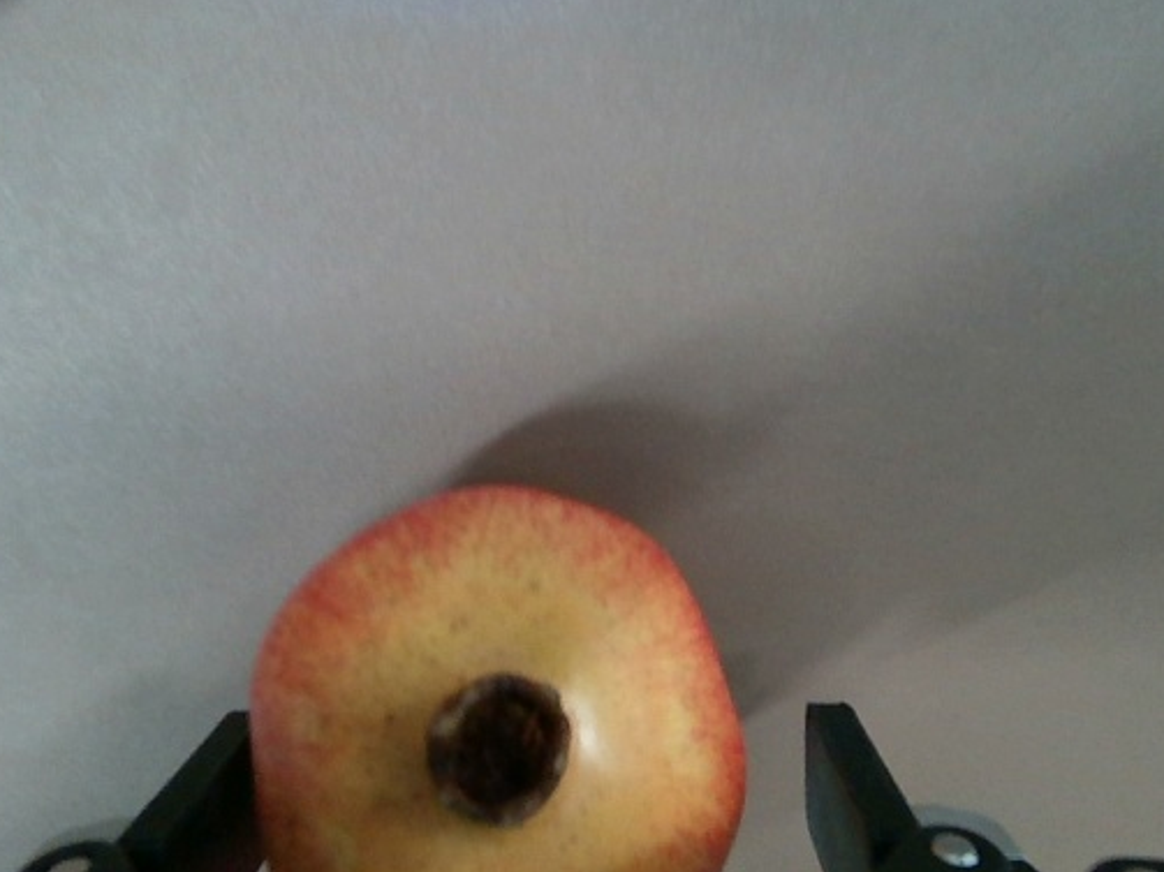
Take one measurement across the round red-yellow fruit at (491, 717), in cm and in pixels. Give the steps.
True size: about 6.5 cm
Edges: (253, 717), (737, 717)
Size in the image = 737 - 253 = 484 px
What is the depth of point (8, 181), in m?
0.148
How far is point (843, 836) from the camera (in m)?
0.125
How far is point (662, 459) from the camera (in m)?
0.166
